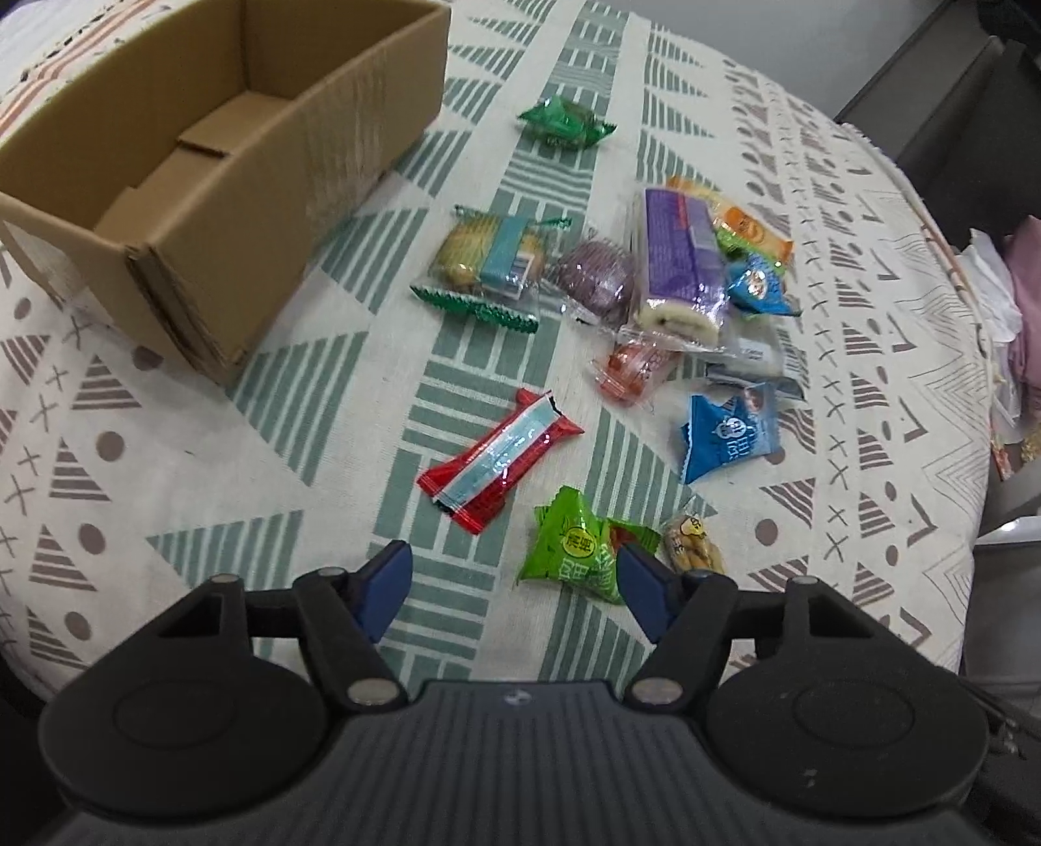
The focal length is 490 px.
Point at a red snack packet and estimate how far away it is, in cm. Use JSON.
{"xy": [472, 486], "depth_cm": 19.2}
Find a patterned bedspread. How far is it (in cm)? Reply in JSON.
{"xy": [146, 480], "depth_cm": 16.7}
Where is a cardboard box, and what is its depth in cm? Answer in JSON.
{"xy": [175, 186], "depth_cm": 19.8}
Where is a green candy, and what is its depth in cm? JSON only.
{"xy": [561, 122], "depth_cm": 25.7}
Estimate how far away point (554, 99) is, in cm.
25.6
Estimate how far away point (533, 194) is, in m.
0.26
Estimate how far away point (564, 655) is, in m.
0.19
